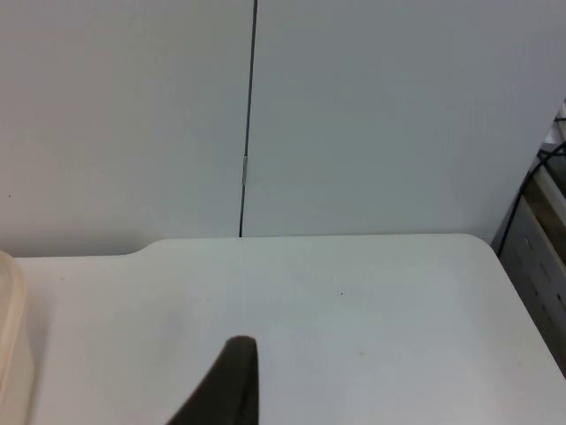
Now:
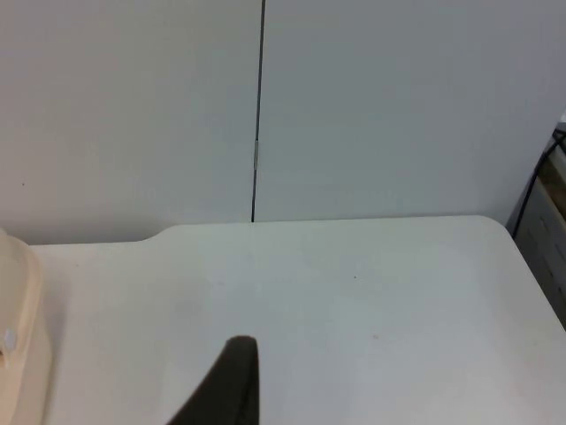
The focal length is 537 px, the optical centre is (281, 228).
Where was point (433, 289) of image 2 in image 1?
[420, 307]
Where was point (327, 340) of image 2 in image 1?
[314, 356]
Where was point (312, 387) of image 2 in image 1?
[298, 404]
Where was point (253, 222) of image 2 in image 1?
[242, 237]
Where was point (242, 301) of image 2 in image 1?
[229, 316]
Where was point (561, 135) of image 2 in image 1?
[545, 155]
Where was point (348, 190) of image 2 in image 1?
[336, 207]
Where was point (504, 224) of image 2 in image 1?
[489, 242]
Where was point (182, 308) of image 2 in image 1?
[168, 323]
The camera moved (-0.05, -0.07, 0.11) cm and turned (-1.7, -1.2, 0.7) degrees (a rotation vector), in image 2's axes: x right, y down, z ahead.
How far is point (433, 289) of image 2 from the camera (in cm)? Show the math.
In image 1: (420, 307)
Lens distortion: small
Corrected for the turn = (420, 307) rotated by (1.7, 1.2, -0.7) degrees = (432, 289)
Shift in x = 432 − 433 = -1 px, too small to triangulate
Depth ≈ 70.2 cm
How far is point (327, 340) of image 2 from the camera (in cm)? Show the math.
In image 1: (314, 356)
Lens distortion: small
Corrected for the turn = (314, 356) rotated by (1.7, 1.2, -0.7) degrees = (327, 339)
Shift in y = 339 − 340 = -1 px, too small to triangulate
Depth ≈ 63.2 cm
